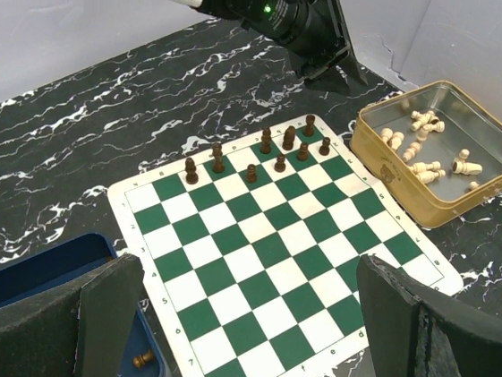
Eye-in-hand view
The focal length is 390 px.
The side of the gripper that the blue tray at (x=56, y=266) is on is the left.
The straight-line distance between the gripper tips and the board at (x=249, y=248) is 323 mm.
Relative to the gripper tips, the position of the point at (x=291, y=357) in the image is lower.
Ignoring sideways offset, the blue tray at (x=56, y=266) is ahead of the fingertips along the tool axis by 150 mm.
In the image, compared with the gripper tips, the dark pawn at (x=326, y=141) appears higher.
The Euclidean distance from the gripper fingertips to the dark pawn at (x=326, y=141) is 424 mm.
